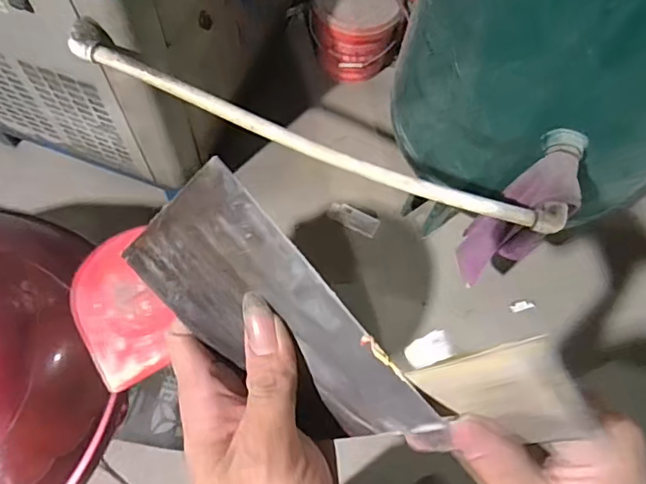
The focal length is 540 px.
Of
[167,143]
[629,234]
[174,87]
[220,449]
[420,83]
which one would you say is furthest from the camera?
[629,234]

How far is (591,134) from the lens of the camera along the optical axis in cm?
92.0

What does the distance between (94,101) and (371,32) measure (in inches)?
31.75

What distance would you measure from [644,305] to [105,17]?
1713 millimetres

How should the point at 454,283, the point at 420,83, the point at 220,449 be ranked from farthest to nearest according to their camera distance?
1. the point at 454,283
2. the point at 420,83
3. the point at 220,449

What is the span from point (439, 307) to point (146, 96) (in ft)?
3.054

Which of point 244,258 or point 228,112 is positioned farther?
point 228,112

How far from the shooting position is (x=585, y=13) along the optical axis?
2.415ft

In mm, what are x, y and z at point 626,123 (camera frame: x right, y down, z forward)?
(497, -193, 877)

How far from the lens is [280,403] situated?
226 millimetres

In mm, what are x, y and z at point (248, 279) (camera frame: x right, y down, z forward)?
(-33, 16, 234)

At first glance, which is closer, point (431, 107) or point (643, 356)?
point (431, 107)

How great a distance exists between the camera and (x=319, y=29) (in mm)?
1593

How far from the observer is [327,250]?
1.462m

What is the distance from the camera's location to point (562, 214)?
86.2 centimetres

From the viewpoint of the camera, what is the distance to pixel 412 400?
22.6 cm

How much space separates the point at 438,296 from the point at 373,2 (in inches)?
33.49

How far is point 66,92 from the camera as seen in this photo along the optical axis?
1183mm

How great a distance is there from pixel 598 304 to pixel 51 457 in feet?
5.049

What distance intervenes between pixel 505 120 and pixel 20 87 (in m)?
1.070

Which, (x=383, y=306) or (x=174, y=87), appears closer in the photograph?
(x=174, y=87)

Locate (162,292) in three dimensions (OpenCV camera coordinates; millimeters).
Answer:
(-75, 24, 252)

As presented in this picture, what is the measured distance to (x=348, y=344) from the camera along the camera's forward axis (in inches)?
8.99
